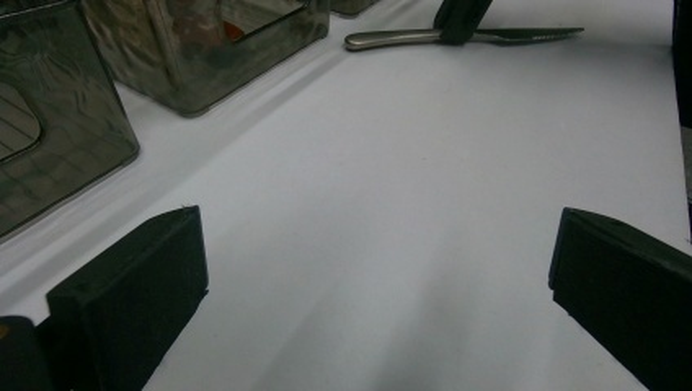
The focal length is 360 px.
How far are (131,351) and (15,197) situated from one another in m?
0.132

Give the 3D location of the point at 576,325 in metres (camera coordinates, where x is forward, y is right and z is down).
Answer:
(0.146, 0.096, 0.054)

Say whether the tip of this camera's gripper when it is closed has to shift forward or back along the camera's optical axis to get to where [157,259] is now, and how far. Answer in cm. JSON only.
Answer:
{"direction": "back", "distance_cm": 4.7}

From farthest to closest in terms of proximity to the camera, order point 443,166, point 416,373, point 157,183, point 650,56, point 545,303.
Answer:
point 650,56 → point 443,166 → point 157,183 → point 545,303 → point 416,373

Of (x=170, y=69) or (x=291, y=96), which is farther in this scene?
(x=291, y=96)

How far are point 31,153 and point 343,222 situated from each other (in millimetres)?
132

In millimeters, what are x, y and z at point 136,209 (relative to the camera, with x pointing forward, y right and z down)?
(165, -98, 6)

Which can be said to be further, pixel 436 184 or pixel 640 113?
pixel 640 113

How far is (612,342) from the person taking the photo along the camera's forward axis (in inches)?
2.72

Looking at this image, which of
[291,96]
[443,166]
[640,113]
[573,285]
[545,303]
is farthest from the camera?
[640,113]

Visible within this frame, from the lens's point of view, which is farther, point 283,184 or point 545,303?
point 283,184

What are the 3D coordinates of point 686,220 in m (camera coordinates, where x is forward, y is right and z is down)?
(0.190, 0.183, 0.013)

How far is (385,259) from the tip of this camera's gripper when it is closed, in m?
0.050

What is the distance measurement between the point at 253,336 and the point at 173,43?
0.479 feet

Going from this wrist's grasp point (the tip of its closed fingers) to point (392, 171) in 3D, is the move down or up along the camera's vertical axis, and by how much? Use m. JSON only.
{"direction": "up", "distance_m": 0.021}

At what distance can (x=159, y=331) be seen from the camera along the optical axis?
68 mm

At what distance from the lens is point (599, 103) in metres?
0.259

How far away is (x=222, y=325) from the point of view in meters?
0.134

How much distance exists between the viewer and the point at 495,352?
13.6cm

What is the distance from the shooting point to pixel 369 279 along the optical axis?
152 mm

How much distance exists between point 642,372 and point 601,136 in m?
0.216

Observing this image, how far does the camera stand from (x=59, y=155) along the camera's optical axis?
0.152 metres

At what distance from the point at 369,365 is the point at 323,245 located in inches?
2.14

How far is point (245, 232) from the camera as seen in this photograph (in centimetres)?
16.2

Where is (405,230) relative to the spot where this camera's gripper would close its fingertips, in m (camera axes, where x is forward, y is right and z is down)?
(0.057, 0.019, 0.009)

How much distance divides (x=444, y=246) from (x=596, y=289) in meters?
0.094

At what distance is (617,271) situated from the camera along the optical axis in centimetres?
6.7
